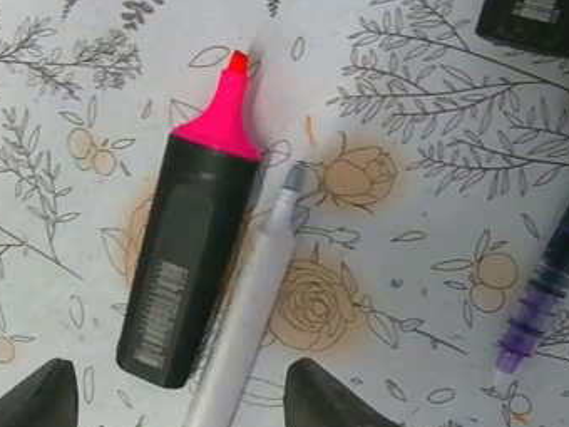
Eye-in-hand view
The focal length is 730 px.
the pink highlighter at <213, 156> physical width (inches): 1.0
